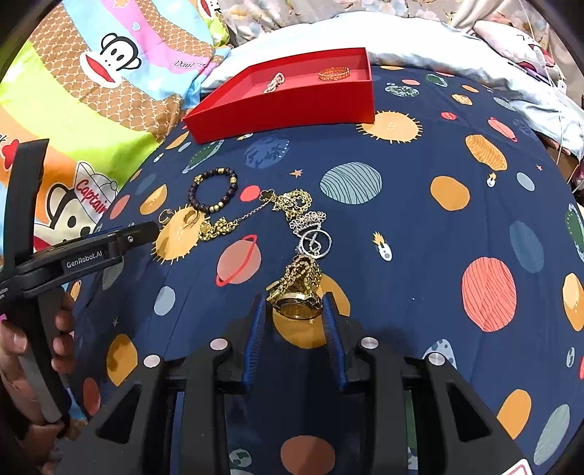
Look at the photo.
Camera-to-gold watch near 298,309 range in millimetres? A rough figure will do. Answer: Roughly 121 millimetres.
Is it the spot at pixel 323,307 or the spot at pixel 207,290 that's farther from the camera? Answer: The spot at pixel 207,290.
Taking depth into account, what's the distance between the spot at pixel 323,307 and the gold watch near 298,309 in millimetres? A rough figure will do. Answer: Roughly 19 millimetres.
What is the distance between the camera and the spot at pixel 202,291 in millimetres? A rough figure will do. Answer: Roughly 153 millimetres.
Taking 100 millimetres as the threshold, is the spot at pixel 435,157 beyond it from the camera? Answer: Yes.
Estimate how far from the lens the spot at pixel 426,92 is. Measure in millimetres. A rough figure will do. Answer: Roughly 228 millimetres.
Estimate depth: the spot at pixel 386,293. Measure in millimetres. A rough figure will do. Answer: Roughly 119 millimetres.
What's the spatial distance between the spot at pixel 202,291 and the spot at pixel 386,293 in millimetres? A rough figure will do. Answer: Roughly 124 millimetres.
